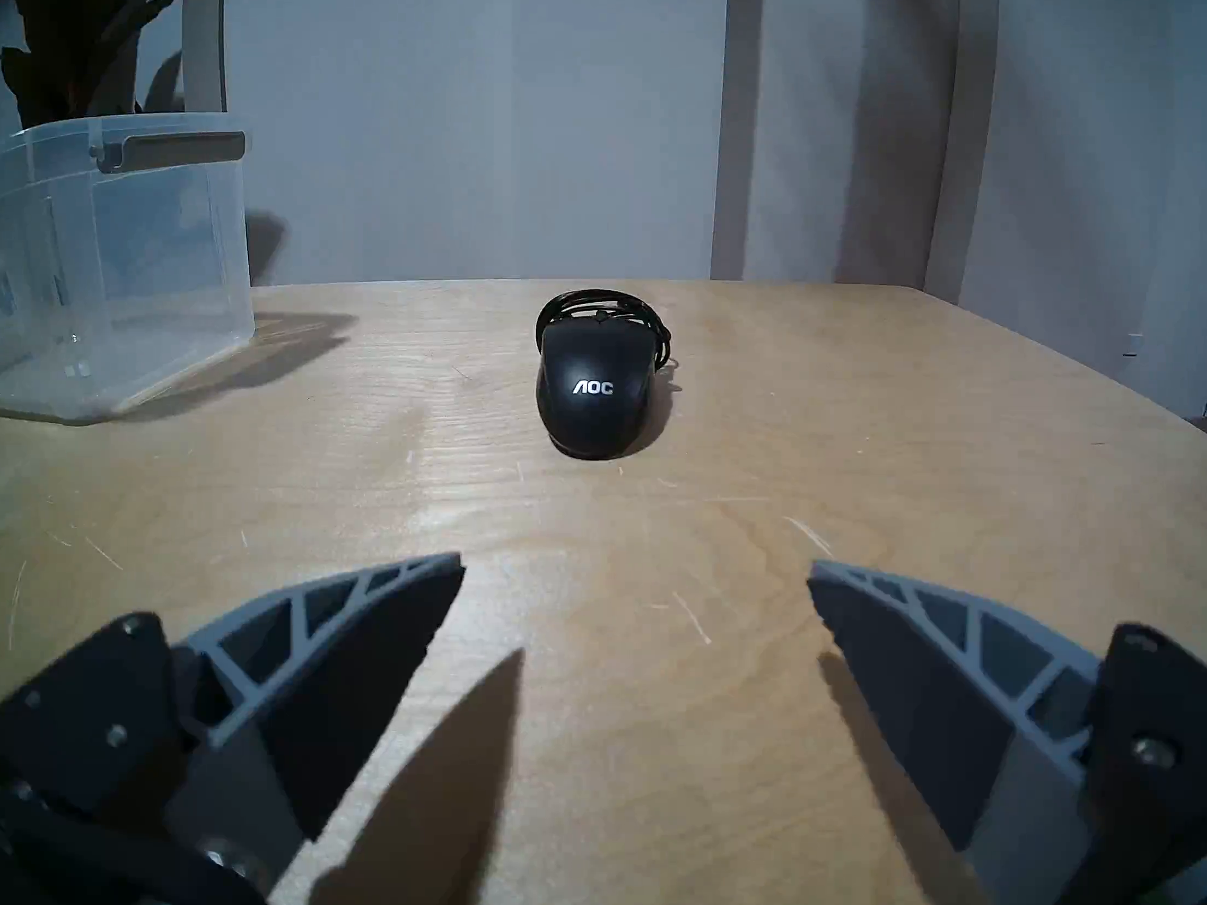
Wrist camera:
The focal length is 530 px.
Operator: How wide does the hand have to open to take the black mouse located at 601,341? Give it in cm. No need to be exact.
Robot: 5 cm.
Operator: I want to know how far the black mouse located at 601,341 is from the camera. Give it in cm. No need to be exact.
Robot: 25 cm.
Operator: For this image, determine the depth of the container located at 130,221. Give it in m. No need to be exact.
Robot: 0.24 m.
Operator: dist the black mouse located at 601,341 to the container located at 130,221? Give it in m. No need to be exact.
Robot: 0.27 m.
